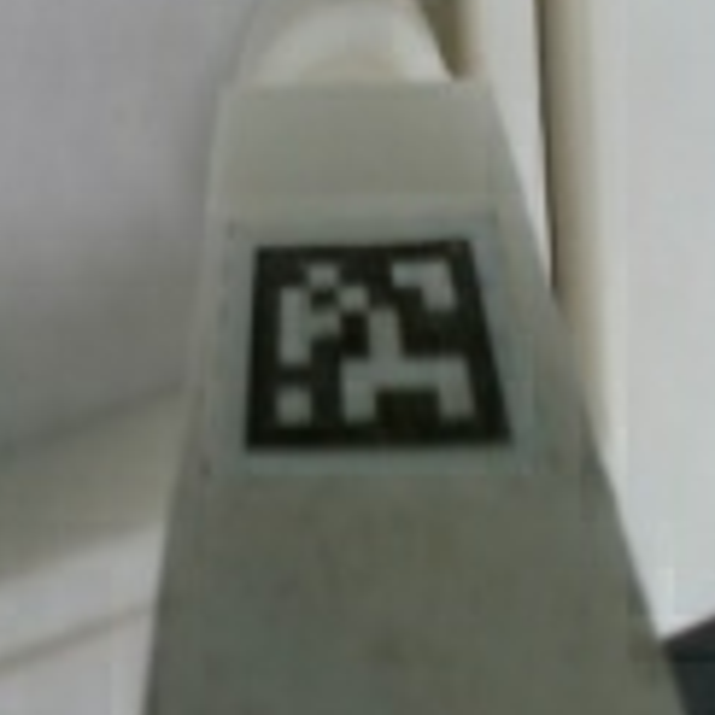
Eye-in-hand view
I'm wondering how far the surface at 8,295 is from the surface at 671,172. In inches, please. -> 4 inches.
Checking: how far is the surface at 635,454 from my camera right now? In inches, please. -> 5 inches.
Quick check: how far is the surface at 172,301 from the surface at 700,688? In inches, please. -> 4 inches.
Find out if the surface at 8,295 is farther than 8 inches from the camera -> No.
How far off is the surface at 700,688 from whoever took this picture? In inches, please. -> 7 inches.
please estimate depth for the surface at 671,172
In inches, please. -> 5 inches.
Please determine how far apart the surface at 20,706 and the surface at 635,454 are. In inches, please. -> 4 inches.
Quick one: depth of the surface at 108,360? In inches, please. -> 6 inches.
